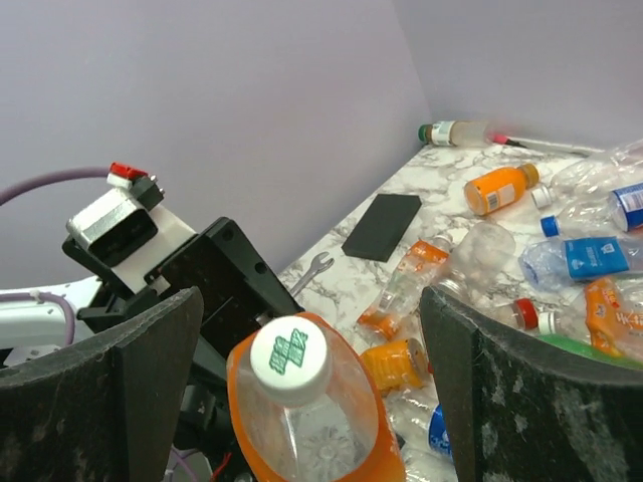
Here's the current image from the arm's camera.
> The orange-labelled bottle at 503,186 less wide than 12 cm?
yes
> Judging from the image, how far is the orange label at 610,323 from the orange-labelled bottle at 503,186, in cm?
29.3 cm
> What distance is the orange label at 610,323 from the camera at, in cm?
42.9 cm
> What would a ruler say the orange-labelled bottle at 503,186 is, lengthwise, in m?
0.126 m
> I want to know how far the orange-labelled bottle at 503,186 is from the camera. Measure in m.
0.656 m
